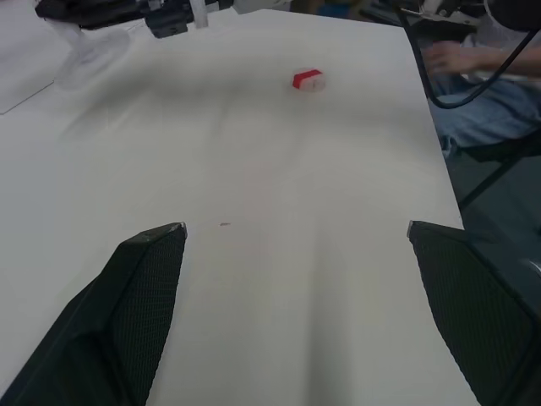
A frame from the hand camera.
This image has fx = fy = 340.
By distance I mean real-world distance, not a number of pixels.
[request] how far the spot at (457, 263) from the spot at (416, 146)
A rough figure will do.
[reply] approx 26 centimetres
[request] I'd like the distance from the camera to the spot at (457, 263). A rough figure will do.
[reply] Close to 8 centimetres.
[request] What's the depth of the spot at (396, 102) in this frame? A rough figure will do.
[reply] 37 centimetres from the camera.
[request] How far off is the spot at (308, 134) from whoever took this picture? A rough figure will do.
[reply] Maybe 31 centimetres.
